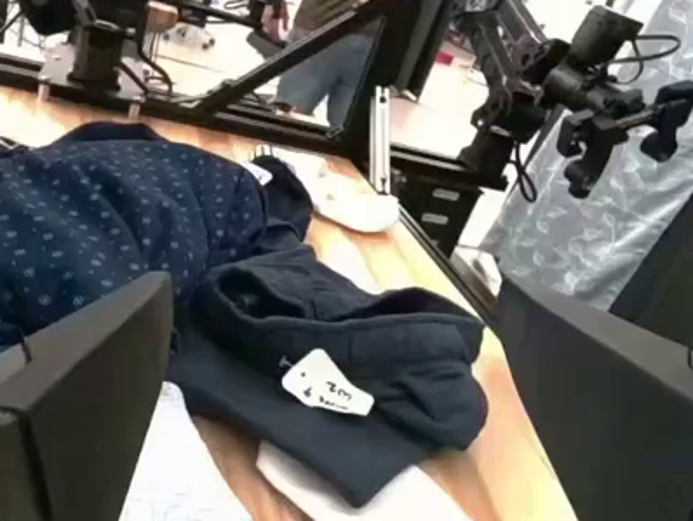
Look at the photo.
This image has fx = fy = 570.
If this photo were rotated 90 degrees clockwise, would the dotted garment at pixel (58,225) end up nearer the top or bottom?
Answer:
Top
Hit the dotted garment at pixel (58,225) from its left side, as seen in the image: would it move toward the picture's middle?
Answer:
Yes
